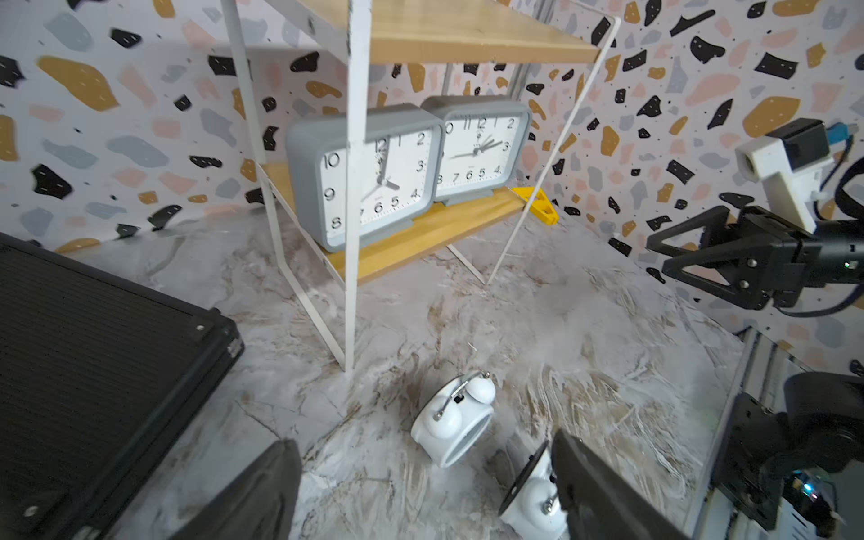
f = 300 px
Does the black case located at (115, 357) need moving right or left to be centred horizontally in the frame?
right
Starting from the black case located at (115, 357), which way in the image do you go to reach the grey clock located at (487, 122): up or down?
up
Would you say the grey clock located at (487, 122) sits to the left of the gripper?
No.
